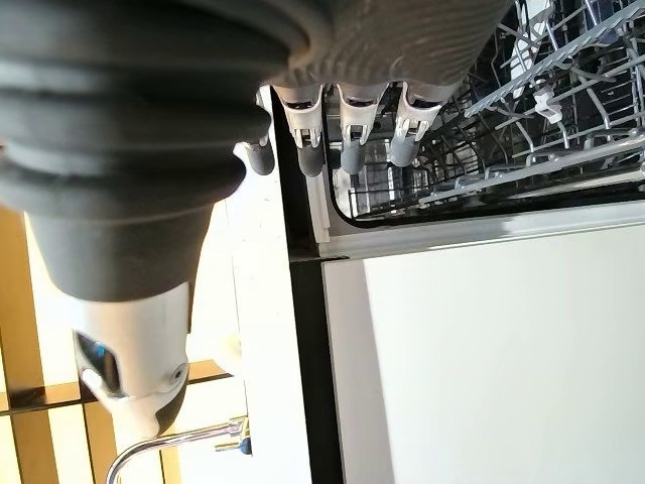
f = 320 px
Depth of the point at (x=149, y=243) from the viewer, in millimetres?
Approx. 63 millimetres
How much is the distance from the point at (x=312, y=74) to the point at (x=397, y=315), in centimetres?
Approx. 19.9 centimetres
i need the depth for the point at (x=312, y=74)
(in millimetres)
Approx. 73 millimetres
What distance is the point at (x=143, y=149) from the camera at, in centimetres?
Approx. 5.2 centimetres
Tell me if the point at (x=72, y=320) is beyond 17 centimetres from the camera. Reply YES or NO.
NO
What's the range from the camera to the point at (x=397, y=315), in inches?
Approx. 9.4 inches
